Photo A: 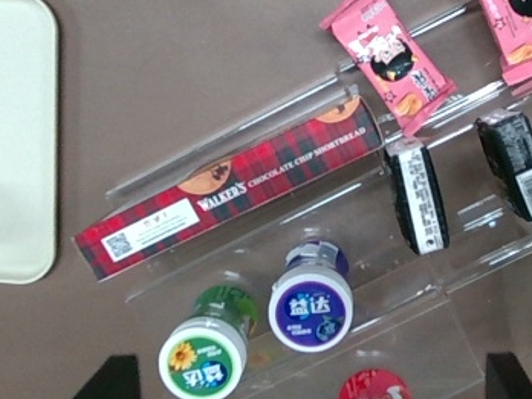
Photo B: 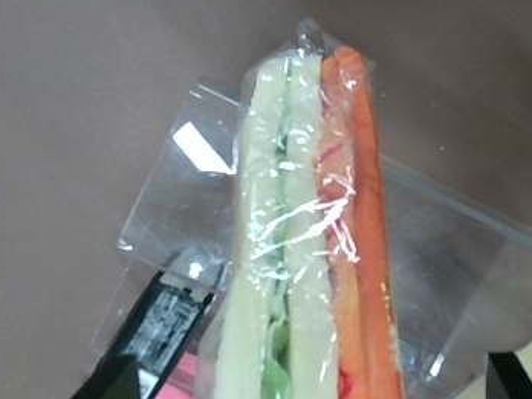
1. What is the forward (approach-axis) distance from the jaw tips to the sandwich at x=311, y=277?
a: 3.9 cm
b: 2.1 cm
b
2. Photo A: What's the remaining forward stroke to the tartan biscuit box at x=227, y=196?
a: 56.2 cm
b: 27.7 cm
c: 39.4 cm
b
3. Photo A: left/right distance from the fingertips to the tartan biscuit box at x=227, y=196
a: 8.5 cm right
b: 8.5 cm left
b
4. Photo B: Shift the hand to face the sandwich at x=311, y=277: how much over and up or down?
0.3 cm left; 1.5 cm up
